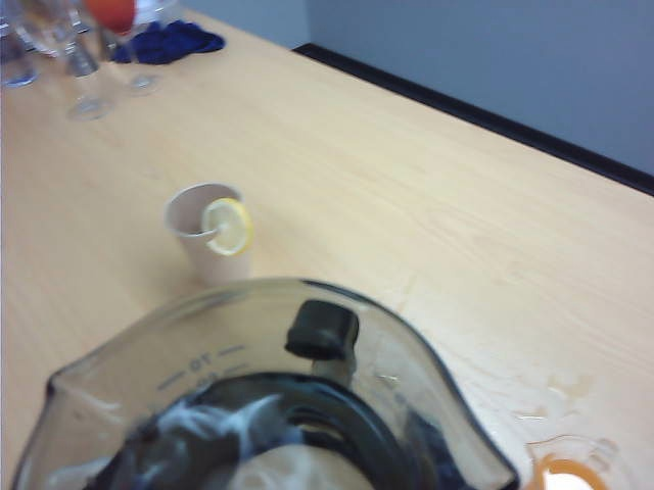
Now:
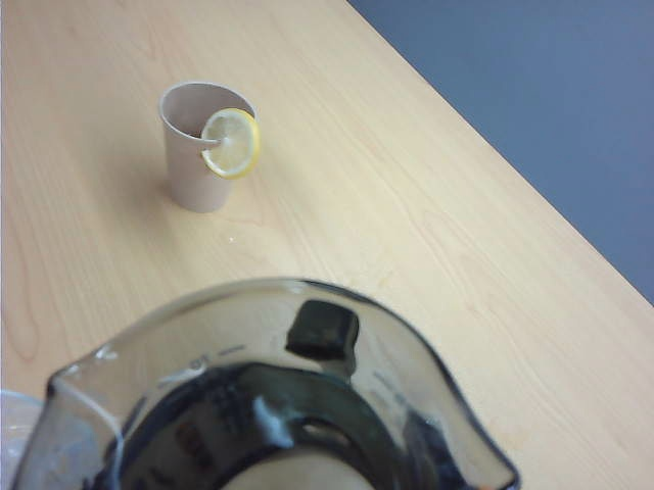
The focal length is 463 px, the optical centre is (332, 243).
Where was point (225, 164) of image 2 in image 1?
[229, 245]
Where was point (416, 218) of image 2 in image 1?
[422, 220]
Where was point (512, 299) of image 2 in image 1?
[537, 258]
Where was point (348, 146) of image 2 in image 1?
[341, 181]
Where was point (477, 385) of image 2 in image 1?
[525, 350]
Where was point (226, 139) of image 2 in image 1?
[221, 225]
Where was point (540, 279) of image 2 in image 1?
[559, 228]
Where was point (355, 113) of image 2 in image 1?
[339, 150]
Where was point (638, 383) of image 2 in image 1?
out of view
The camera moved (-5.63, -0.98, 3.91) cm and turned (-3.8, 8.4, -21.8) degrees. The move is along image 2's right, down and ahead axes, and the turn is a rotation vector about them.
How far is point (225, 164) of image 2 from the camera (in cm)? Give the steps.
Match in image 1: (229, 245)
Lens distortion: small
Corrected for the turn = (229, 245) rotated by (3.8, -8.4, 21.8) degrees = (169, 161)
Shift in x = 169 - 225 = -56 px
Pixels from centre = 169 - 332 = -163 px
Depth = (focal length · move right - pixels from centre · move ahead) / shift = (463 · (-5.63) - (-163) · 3.91) / (-56) = (-2606.69 - (-637.33)) / (-56) = -1969.36 / (-56) = 35.2 cm
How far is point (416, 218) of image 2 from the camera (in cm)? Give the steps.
Match in image 1: (422, 220)
Lens distortion: small
Corrected for the turn = (422, 220) rotated by (3.8, -8.4, 21.8) degrees = (363, 212)
Shift in x = 363 - 416 = -53 px
Pixels from centre = 363 - 332 = 31 px
Depth = (focal length · move right - pixels from centre · move ahead) / shift = (463 · (-5.63) - 31 · 3.91) / (-53) = (-2606.69 - 121.21) / (-53) = -2727.9 / (-53) = 51.5 cm
